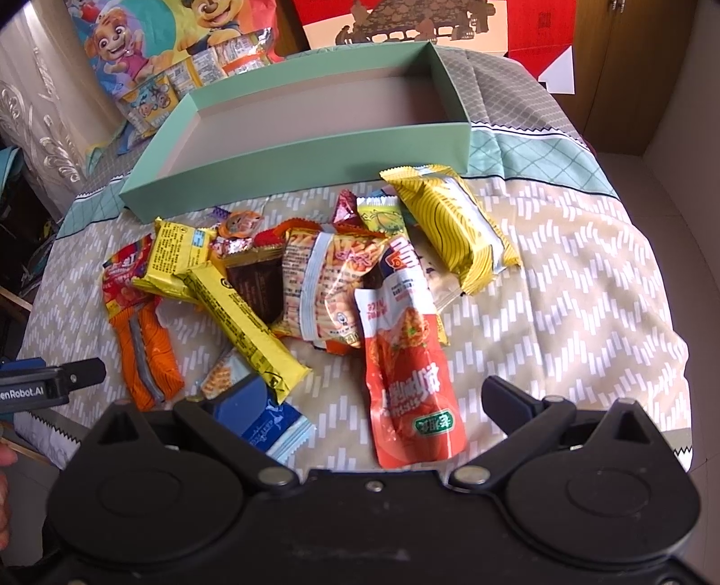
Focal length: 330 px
How far does the spot at pixel (410, 299) lie from the point of view of this shot? Answer: It's 20.9 centimeters away.
Please estimate how far the spot at pixel (642, 181) lies from the spot at pixel (236, 112). Answer: About 134.9 centimeters, straight-line.
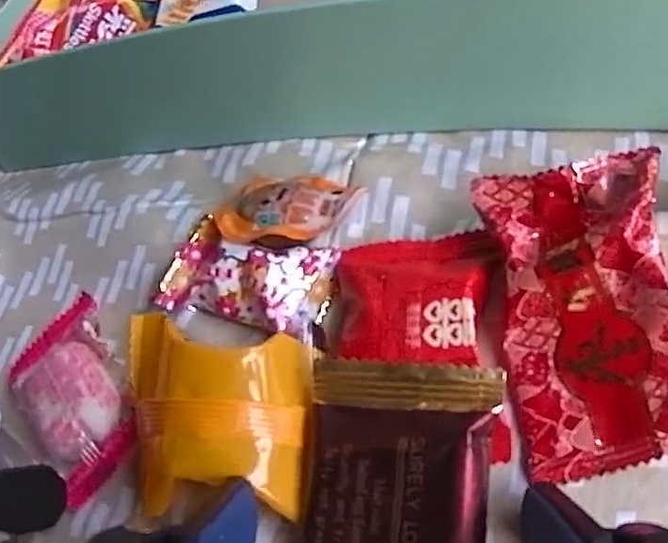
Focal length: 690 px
How far does the spot at pixel (660, 499) lie from the point of view of this shot? Answer: It's 15.1 centimeters away.
Please estimate how far the spot at pixel (635, 503) lies from the spot at pixel (254, 289). Answer: About 12.3 centimeters, straight-line.
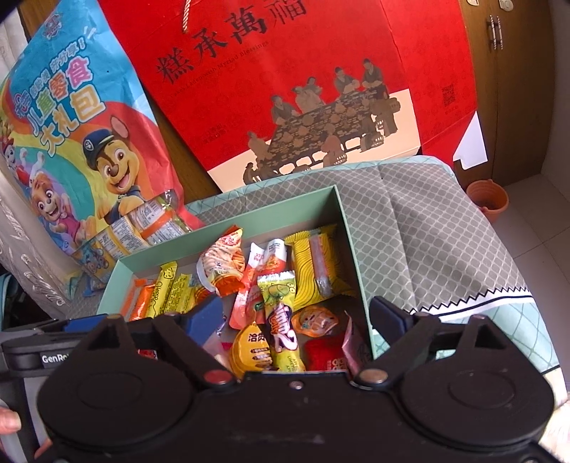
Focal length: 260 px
How far does the spot at pixel (103, 86) lie from the point of view of this shot? Answer: It's 26.8 centimeters away.
Please estimate how far the spot at pixel (103, 86) lies from the spot at pixel (296, 124). Answer: About 31.0 centimeters, straight-line.
